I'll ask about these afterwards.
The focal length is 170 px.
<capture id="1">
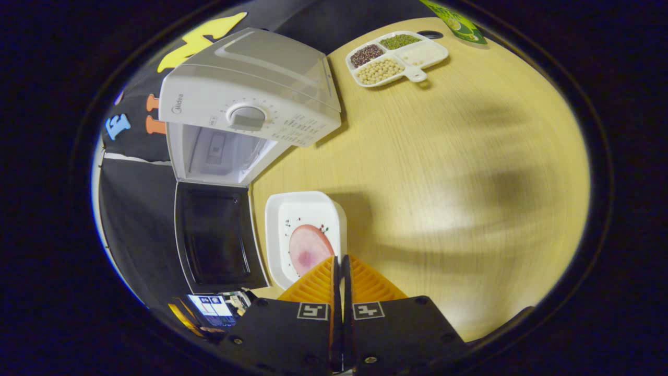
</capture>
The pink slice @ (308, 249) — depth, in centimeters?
19.5 cm.
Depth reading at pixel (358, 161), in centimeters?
21.1 cm.
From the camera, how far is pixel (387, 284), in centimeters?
9.2 cm.
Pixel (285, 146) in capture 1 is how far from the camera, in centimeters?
29.5 cm.
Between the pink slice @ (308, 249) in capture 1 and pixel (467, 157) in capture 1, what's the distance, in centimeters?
21.2 cm.
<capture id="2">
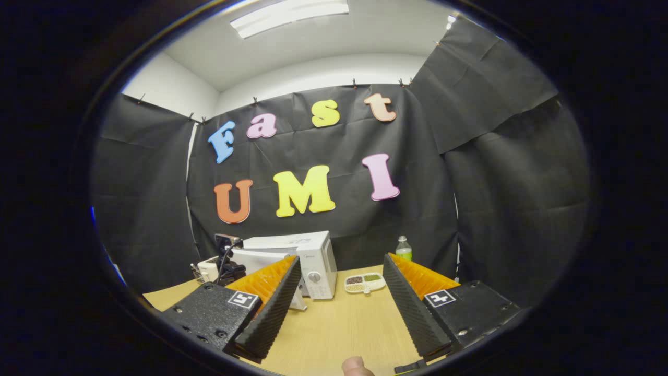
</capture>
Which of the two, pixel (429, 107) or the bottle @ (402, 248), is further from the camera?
Pixel (429, 107).
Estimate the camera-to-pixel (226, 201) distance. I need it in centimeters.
98.3 cm.
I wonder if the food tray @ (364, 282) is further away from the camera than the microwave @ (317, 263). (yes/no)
Yes.
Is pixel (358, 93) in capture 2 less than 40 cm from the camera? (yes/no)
No.
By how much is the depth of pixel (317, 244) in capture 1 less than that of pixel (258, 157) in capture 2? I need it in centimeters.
84.1 cm.
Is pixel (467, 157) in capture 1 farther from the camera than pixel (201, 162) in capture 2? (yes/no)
No.
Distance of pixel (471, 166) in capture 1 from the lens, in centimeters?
11.7 cm.
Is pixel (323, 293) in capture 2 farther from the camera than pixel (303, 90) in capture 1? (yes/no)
Yes.
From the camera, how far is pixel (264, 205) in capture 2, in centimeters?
99.6 cm.
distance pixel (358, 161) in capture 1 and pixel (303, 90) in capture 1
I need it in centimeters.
12.7 cm.
